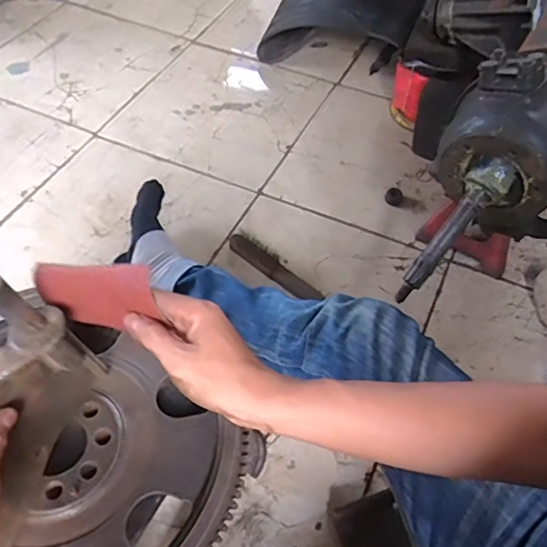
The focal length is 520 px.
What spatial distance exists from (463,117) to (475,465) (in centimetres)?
45.5

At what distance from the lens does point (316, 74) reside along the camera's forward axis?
128.6 centimetres

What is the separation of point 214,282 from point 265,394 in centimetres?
44.7

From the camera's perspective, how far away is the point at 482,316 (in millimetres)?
884

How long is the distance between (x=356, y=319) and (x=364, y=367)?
0.065m

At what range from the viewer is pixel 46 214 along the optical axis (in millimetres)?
1056

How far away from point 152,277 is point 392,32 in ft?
2.512

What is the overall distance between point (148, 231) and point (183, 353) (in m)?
0.555

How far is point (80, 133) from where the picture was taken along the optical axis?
1186 millimetres

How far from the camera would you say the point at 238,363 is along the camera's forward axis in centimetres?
38.4

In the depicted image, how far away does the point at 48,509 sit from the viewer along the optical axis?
43.7 centimetres

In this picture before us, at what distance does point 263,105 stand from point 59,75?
1.600 feet

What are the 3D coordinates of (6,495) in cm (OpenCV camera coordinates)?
(-20.3, 17.0, 41.3)

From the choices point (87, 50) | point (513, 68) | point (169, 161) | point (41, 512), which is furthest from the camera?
point (87, 50)

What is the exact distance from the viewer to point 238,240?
0.983 meters

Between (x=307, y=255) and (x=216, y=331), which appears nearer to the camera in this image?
(x=216, y=331)

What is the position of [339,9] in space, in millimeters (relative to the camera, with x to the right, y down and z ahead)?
(158, -620, 1245)

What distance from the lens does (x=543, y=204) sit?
633mm

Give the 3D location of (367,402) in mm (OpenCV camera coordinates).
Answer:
(69, 95, 378)

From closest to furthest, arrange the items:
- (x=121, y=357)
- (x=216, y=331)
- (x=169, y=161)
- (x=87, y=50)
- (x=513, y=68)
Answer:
(x=216, y=331) < (x=121, y=357) < (x=513, y=68) < (x=169, y=161) < (x=87, y=50)

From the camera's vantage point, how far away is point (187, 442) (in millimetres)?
464

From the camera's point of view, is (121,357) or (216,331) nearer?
(216,331)

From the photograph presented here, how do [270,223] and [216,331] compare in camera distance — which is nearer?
[216,331]
